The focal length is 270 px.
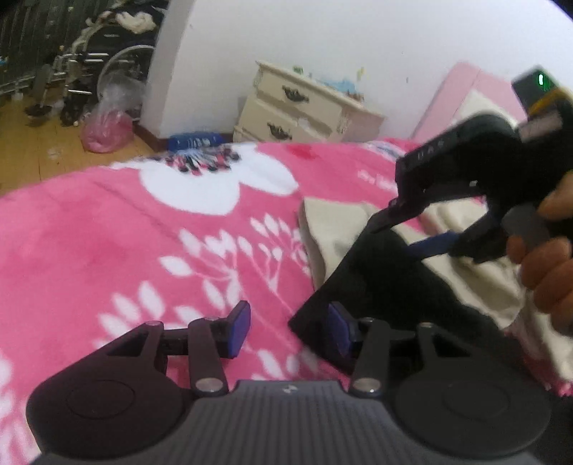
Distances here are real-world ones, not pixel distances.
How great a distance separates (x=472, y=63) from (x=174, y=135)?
5.057 ft

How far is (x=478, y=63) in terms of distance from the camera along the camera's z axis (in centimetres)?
79.5

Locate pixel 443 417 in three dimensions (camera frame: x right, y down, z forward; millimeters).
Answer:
(35, 40, 44)

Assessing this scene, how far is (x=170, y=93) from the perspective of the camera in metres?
1.015

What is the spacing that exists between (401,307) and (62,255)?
0.843ft

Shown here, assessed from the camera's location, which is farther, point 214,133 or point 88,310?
point 214,133

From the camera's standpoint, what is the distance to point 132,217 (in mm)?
176

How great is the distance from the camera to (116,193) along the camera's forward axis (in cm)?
18.6

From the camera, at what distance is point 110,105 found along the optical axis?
1.009 metres

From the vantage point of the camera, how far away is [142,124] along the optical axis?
47.53 inches

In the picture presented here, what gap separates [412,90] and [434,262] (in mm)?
1199

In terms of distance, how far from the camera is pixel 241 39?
1.006 m

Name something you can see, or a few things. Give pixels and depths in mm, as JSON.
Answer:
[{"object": "wheelchair", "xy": [104, 64], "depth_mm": 915}, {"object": "black T-shirt", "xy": [390, 286], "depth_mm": 210}, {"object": "pink plastic bag", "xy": [107, 129], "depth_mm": 1029}, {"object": "pink flowered blanket", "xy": [143, 250], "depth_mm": 161}, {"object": "cream nightstand", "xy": [304, 107], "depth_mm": 1048}]

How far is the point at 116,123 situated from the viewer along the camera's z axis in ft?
3.428

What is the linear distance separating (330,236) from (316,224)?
18 mm

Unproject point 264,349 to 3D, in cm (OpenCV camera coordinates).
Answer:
(-1.5, 6.1, 14.9)

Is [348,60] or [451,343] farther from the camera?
[348,60]

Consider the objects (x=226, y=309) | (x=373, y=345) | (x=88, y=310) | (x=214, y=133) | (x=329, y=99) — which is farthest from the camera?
(x=214, y=133)
